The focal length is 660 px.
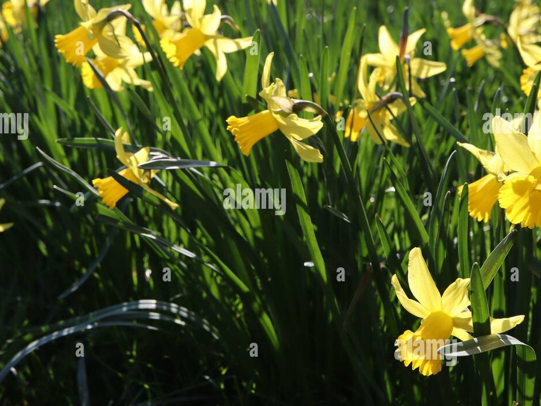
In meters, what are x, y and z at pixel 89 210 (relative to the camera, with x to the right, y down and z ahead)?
(-0.56, 0.02, 2.02)

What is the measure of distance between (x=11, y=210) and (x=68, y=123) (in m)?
0.41

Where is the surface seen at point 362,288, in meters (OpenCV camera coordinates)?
(0.18, 0.17, 1.31)

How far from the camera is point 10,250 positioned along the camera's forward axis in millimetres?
2490

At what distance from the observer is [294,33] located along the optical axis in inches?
90.1

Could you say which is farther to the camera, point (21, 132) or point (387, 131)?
point (21, 132)

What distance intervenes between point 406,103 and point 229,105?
610mm

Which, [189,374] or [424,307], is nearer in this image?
[424,307]

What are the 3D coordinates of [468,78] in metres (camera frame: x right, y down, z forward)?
(0.92, -0.58, 3.15)

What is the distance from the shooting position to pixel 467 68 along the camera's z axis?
3165 mm

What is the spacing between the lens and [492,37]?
3.59 metres

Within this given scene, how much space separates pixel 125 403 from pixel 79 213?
2.04 ft

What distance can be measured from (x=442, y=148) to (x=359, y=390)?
0.74 metres

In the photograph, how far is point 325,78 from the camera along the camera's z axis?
163cm

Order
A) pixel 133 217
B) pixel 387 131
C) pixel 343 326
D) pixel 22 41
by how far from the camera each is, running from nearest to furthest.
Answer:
pixel 343 326 < pixel 387 131 < pixel 133 217 < pixel 22 41

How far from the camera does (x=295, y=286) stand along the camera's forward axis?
65.1 inches

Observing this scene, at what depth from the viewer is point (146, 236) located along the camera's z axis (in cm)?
153

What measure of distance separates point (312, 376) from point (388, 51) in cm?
89

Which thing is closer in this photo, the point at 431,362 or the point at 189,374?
the point at 431,362

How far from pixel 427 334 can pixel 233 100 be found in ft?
2.95

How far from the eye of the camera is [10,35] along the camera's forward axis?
251 centimetres

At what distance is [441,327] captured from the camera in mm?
1139

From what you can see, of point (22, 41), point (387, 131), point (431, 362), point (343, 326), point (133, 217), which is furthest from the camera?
point (22, 41)
